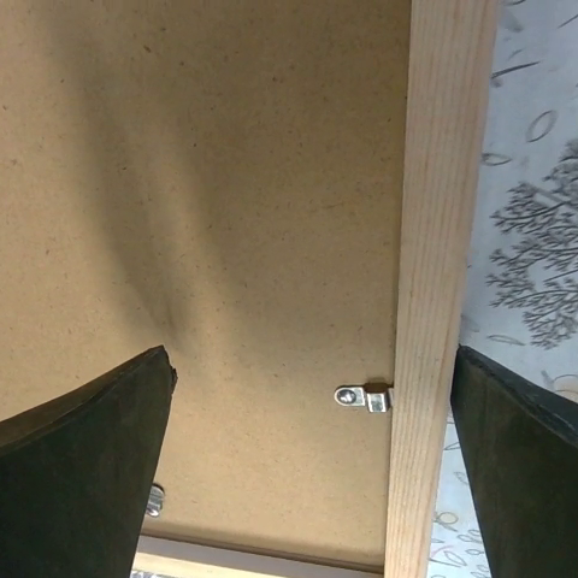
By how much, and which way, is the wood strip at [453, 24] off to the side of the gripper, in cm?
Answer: That's 2.9 centimeters to the right.
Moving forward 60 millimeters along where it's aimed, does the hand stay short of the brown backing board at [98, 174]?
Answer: no
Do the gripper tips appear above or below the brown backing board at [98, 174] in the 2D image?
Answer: In the 2D image, the gripper tips are below the brown backing board at [98, 174].
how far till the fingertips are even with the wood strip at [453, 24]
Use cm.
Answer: 2.5 centimeters from the fingertips.
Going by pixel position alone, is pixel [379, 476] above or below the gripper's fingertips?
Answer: In the picture, pixel [379, 476] is below the gripper's fingertips.
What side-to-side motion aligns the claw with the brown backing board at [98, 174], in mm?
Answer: For the brown backing board at [98, 174]: 57 millimeters to the left.
